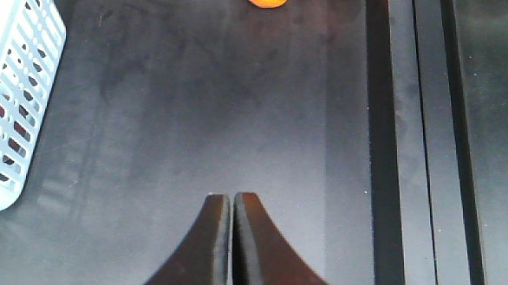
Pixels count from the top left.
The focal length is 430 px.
* **gripper advance to level with the basket located at (8, 22) (mm):** 247
* **horizontal and vertical gripper correction for the basket located at (8, 22) (mm):** 169 to the left, then 19 up
